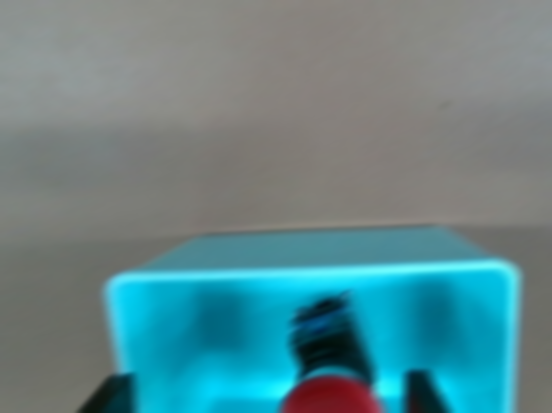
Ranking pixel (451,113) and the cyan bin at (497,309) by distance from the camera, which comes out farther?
pixel (451,113)
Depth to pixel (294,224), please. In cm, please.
22.6
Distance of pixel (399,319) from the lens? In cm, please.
23.2
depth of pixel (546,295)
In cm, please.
22.0
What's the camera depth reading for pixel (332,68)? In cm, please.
20.8
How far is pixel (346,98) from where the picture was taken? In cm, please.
21.0
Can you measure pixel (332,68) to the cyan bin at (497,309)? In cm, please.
12.0
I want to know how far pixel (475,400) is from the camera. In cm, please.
19.0
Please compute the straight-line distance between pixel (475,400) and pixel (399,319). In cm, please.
5.3
